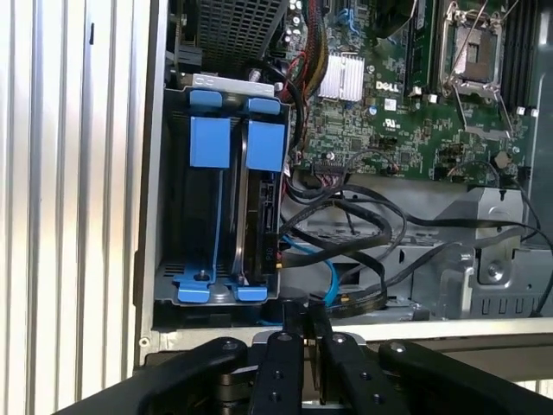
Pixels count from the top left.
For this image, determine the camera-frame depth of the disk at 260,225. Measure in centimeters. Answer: 19.5 cm
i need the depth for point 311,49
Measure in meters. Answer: 0.261 m
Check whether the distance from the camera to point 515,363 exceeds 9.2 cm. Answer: yes
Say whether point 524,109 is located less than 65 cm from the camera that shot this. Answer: yes
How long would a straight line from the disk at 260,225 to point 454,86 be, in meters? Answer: 0.296 m
